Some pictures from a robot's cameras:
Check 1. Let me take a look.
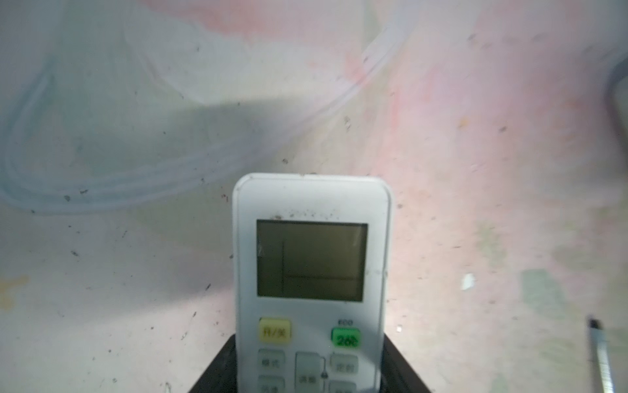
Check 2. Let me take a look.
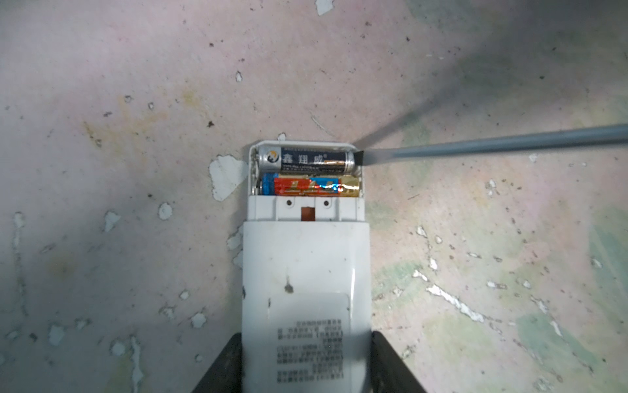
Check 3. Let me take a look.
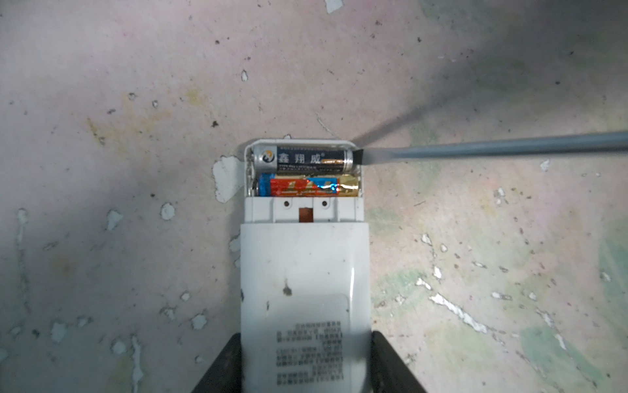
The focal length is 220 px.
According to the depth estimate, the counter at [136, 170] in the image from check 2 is 4.0 in from the camera.
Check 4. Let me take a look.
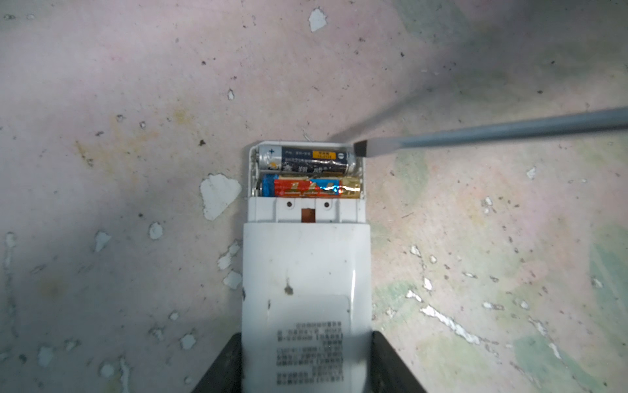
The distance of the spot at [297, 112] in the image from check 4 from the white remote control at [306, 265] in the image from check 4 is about 2.8 in.
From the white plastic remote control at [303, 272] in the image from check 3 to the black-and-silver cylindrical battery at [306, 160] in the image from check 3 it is 1.8 in.
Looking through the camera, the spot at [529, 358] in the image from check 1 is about 6.7 in away.
